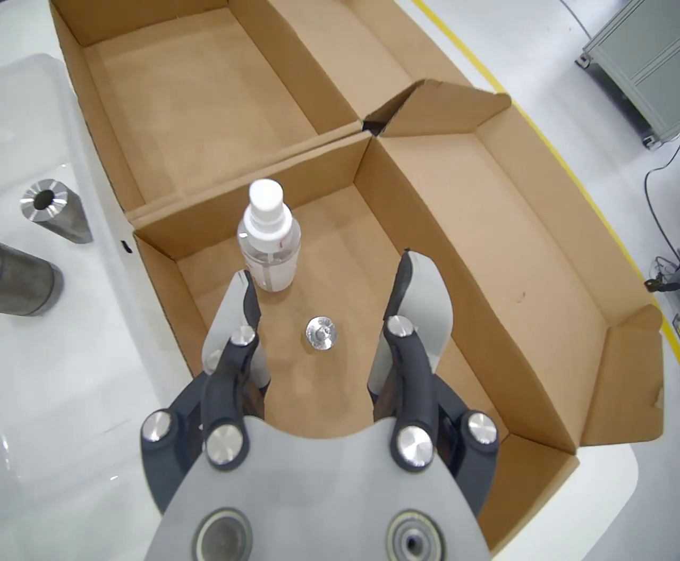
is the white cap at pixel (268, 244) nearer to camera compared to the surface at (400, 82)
Yep
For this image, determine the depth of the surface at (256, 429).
About 60 mm
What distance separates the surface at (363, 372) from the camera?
About 234 mm
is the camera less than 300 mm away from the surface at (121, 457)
Yep
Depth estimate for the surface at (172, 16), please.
About 308 mm
